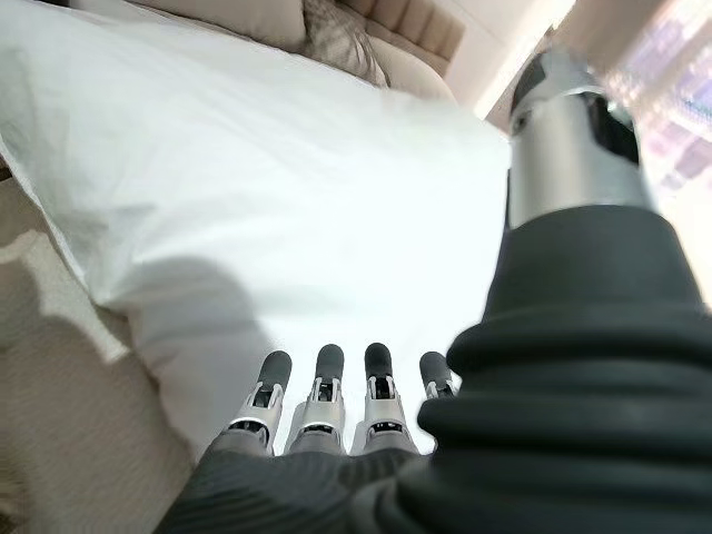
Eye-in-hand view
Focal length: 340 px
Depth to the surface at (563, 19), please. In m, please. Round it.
2.4 meters

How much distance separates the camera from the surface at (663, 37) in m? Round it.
2.2 meters

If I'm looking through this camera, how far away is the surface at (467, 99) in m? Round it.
2.6 meters

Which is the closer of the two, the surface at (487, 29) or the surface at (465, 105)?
The surface at (487, 29)

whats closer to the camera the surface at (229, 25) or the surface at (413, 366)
The surface at (413, 366)

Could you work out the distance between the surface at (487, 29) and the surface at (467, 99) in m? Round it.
0.5 meters

